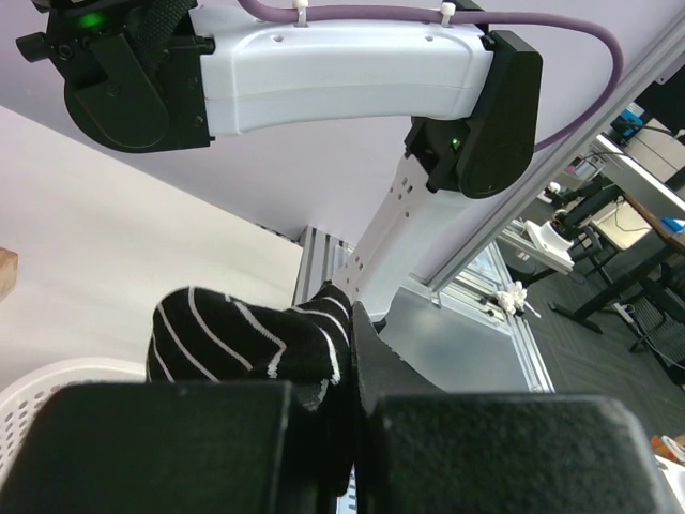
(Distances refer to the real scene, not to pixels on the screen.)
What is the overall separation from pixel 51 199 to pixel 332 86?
0.484 m

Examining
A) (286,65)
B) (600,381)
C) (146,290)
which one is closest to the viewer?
(286,65)

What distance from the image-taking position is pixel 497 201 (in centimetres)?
77.5

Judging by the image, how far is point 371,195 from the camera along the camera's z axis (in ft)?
2.542

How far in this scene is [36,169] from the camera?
56.6 cm

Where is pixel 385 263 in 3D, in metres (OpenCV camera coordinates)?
(0.037, 0.005, 0.416)

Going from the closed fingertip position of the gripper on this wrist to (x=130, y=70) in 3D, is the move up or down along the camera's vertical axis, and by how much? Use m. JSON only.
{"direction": "up", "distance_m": 0.105}

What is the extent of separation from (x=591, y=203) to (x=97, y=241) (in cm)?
132.9

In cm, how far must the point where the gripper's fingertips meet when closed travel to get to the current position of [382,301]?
31.7

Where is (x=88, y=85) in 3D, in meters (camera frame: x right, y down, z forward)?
(-0.119, -0.080, 0.190)

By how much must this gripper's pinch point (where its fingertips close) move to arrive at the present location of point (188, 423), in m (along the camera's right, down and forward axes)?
(-0.011, -0.006, -0.116)

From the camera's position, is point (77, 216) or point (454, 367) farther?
point (454, 367)

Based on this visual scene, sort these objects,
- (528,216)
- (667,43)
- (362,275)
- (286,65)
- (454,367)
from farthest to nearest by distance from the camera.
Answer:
(528,216) > (454,367) > (667,43) > (362,275) > (286,65)

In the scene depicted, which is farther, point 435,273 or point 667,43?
point 435,273

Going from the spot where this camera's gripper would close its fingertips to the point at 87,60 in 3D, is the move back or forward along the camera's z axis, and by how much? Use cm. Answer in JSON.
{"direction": "forward", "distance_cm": 3.6}

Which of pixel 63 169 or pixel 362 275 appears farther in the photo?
pixel 63 169

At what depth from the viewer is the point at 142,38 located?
0.620 ft

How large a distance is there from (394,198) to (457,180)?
0.071 metres

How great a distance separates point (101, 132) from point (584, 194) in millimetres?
1362

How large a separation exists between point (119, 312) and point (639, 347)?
13.952ft

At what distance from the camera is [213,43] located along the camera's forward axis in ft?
0.682

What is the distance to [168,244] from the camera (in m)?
0.598

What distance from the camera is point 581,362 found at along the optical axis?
2.933 metres

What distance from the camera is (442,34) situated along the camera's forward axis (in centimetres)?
25.7

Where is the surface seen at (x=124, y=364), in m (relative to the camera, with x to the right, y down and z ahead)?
(-0.198, 0.093, 0.367)

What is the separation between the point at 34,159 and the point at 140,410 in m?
0.703

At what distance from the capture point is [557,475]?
0.100 ft
